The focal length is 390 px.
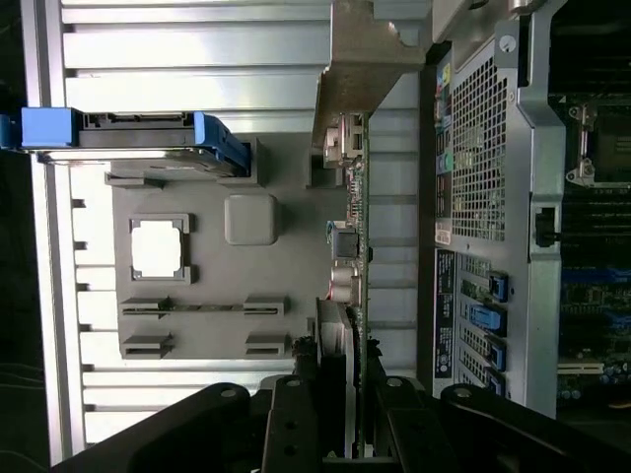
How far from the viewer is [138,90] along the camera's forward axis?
13.99 inches

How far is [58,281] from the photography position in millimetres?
367

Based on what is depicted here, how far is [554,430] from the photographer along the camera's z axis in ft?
0.28

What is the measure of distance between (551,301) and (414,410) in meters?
0.14

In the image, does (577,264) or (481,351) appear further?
(577,264)

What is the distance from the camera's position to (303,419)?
88 millimetres

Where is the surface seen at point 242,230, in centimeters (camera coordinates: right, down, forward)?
(-4.0, -0.6, 21.6)

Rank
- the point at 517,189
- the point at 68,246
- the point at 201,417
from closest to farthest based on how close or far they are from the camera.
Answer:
1. the point at 201,417
2. the point at 517,189
3. the point at 68,246

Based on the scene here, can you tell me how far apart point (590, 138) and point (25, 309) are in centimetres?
151.7

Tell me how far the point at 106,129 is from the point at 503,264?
23.0 cm

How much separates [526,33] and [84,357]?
1.437ft

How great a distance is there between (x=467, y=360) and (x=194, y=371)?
0.815 ft

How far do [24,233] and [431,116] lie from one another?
1.36 meters

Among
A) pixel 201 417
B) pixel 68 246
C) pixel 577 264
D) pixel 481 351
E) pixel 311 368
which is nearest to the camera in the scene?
pixel 201 417

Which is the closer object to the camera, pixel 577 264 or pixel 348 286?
pixel 348 286

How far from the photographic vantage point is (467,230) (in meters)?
0.27

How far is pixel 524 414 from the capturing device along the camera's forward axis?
0.09 meters

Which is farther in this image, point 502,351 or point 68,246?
point 68,246

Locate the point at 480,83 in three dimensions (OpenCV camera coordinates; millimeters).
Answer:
(107, -102, 247)

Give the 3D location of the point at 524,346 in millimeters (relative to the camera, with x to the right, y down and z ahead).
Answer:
(108, 54, 199)

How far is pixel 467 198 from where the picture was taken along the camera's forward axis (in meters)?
0.27

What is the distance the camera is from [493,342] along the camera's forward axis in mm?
229

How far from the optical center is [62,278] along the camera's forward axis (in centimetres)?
36.7
